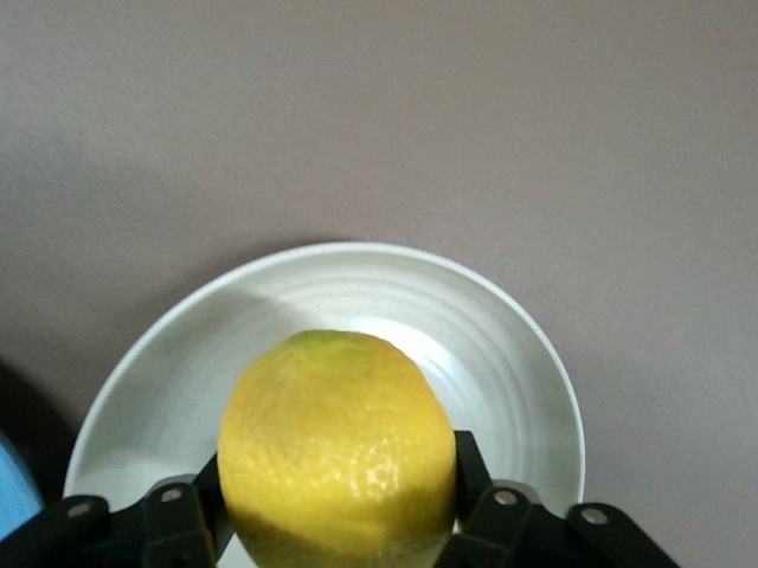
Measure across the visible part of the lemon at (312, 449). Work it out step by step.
Real span: about 5.8 cm
Edge pixels: (218, 449), (454, 449)
Span in the image = 454 - 218 = 236 px
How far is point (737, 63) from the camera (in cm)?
22.1
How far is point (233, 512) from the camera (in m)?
0.107
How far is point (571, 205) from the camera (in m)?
0.208
